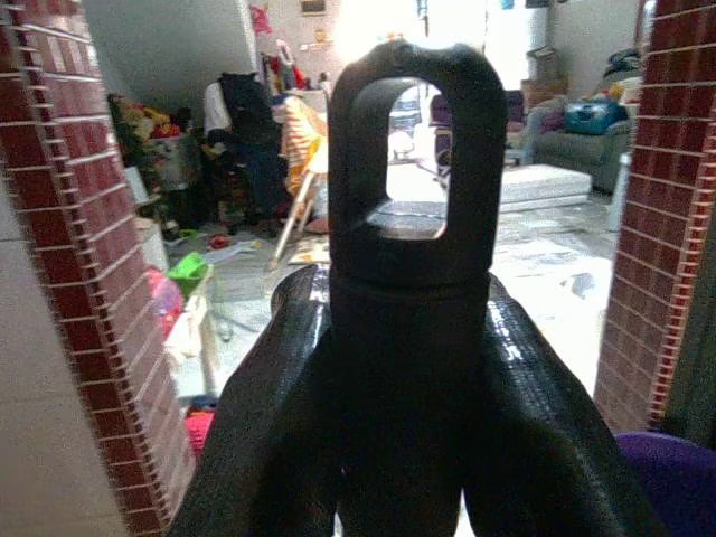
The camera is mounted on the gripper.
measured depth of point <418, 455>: 66 mm
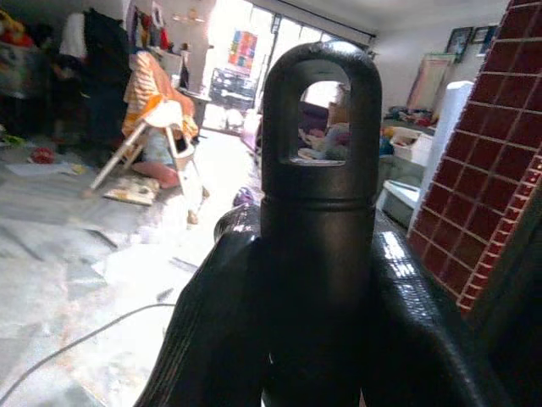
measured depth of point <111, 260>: 1454 mm
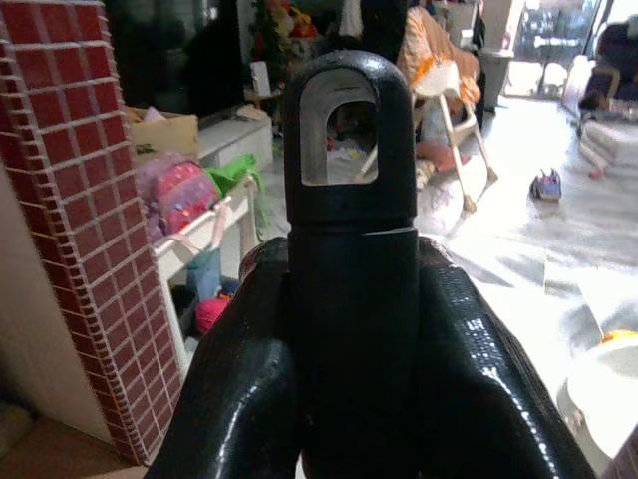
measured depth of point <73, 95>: 557 mm
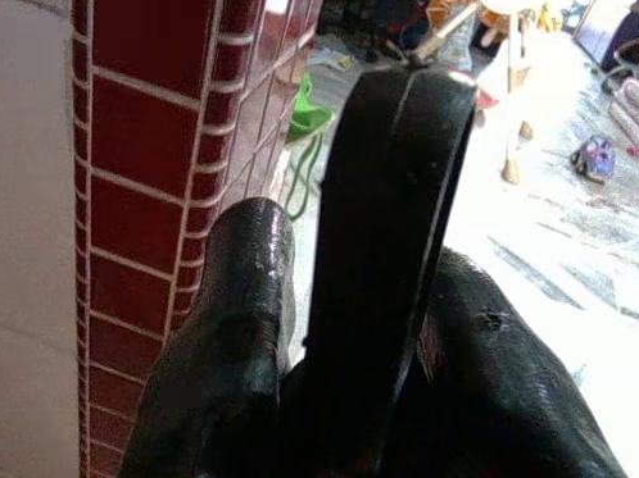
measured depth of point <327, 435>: 65 mm
